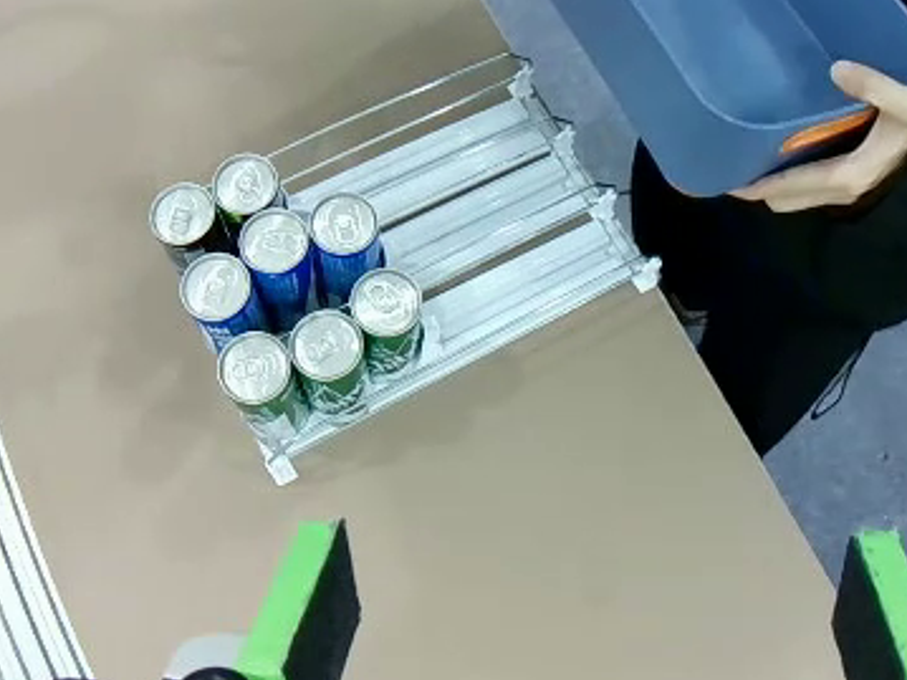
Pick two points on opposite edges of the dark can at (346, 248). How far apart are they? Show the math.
True size ~ 4.7 cm
Opposite edges: (316, 253), (379, 244)
Apparent size = sqrt((379 - 316)**2 + (253 - 244)**2) = 64 px
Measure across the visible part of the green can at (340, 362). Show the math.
True size ~ 5.0 cm
Opposite edges: (294, 362), (365, 362)
Apparent size = 365 - 294 = 71 px
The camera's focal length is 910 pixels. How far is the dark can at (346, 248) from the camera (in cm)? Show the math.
Depth = focal length * true size / apparent size = 910 * 4.7 / 64 = 66.8 cm
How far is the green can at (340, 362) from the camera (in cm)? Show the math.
Depth = focal length * true size / apparent size = 910 * 5.0 / 71 = 64.1 cm
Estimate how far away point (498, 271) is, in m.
0.81
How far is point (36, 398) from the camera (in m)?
0.69
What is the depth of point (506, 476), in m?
0.75
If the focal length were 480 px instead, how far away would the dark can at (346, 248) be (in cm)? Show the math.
Depth = focal length * true size / apparent size = 480 * 4.7 / 64 = 35.2 cm
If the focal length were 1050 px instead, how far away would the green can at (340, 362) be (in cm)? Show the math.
Depth = focal length * true size / apparent size = 1050 * 5.0 / 71 = 73.9 cm
